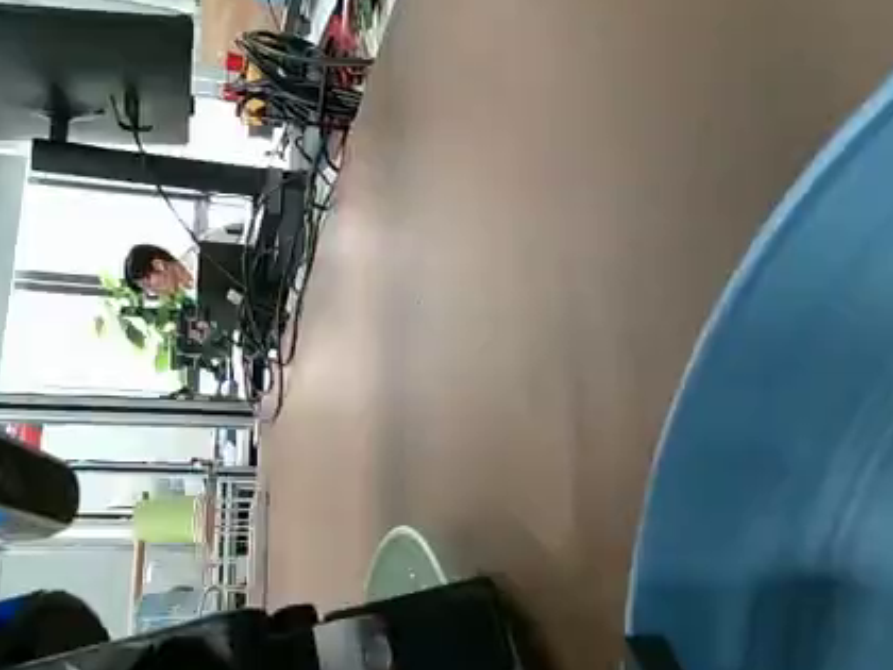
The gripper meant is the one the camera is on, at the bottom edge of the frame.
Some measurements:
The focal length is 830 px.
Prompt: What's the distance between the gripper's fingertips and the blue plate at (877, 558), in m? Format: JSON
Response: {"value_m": 0.084}

